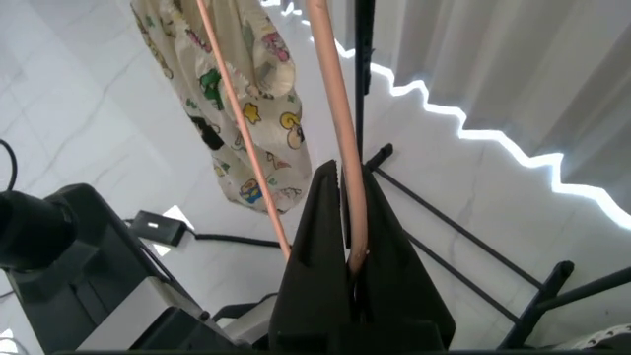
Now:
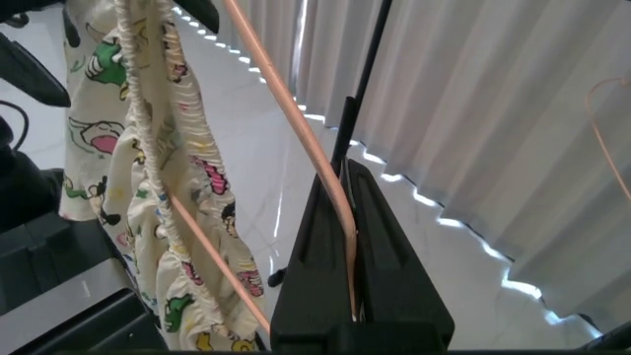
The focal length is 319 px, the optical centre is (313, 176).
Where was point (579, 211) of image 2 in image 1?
out of view
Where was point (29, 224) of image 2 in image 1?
[60, 258]
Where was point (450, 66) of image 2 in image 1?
out of view
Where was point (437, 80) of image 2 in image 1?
out of view
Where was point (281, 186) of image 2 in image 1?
[309, 107]
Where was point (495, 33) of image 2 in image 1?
out of view
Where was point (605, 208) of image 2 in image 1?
out of view
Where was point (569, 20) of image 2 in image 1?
out of view
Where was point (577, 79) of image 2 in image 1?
out of view
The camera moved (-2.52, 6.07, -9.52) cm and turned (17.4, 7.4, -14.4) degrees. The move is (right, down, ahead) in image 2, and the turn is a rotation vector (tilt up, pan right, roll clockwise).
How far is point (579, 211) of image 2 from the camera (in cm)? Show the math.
Same point in image 1: out of view, so can't triangulate
Depth by eye ≈ 100.1 cm
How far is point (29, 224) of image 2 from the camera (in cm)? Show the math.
Same point in image 1: (60, 258)
Lens distortion: too large to triangulate
Depth by eye ≈ 41.5 cm
